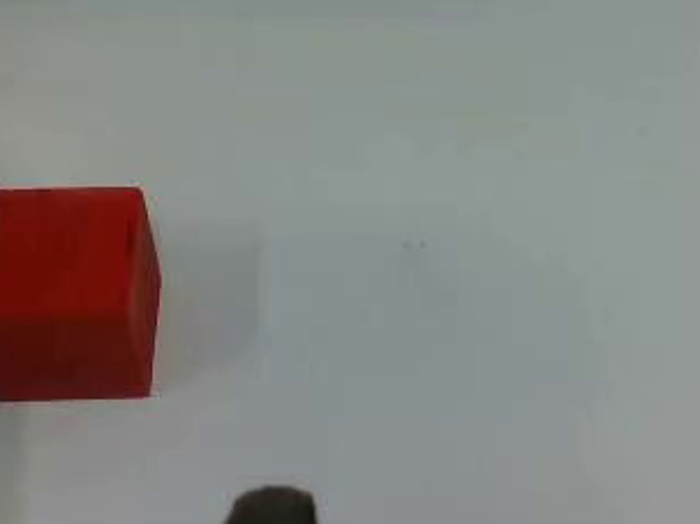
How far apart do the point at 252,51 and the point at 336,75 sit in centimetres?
3.5

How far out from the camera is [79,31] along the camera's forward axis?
0.555 m

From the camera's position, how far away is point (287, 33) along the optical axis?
0.550m

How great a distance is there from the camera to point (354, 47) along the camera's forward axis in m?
0.544

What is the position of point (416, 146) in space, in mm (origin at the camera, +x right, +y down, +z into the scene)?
(24, -42, 511)

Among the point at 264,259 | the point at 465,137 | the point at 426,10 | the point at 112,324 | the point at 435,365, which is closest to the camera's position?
the point at 112,324

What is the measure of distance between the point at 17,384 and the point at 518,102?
0.685 ft

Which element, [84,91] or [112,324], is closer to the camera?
[112,324]

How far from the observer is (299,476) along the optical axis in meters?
0.430

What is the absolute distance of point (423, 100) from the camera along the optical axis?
52.5cm

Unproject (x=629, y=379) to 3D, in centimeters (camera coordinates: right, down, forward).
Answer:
(8.9, 3.7, 44.6)

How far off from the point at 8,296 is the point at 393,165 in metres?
0.155

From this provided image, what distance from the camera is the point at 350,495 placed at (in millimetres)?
425

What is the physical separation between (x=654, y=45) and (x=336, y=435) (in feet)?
0.688

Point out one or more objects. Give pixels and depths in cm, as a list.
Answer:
- red cube (63,294): 41.0 cm

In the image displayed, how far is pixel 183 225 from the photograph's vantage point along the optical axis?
1.612ft

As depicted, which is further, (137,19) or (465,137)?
(137,19)

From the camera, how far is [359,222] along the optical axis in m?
0.489
